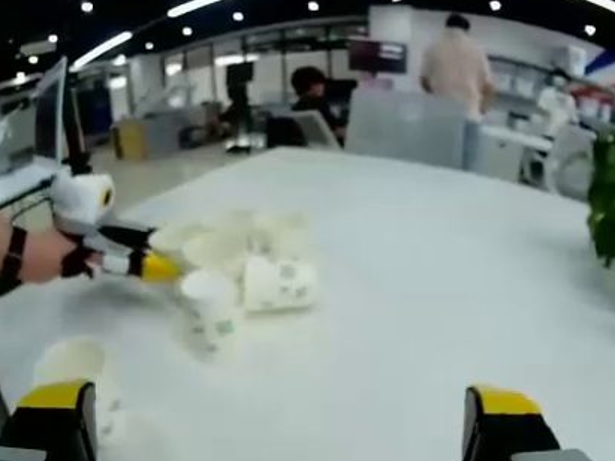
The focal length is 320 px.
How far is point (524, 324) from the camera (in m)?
0.308
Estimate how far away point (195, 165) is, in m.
4.384
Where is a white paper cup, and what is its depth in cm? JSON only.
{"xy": [211, 250], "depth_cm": 34.8}
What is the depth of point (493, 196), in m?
0.726
